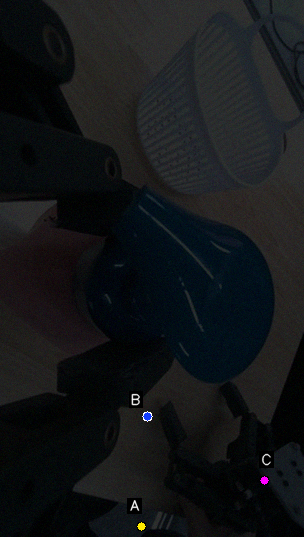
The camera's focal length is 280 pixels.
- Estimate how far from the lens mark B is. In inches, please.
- Roughly 11.8 inches
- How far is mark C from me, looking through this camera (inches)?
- Roughly 9.5 inches
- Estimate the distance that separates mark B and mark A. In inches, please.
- Roughly 41.6 inches
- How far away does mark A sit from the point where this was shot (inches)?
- Roughly 39.6 inches
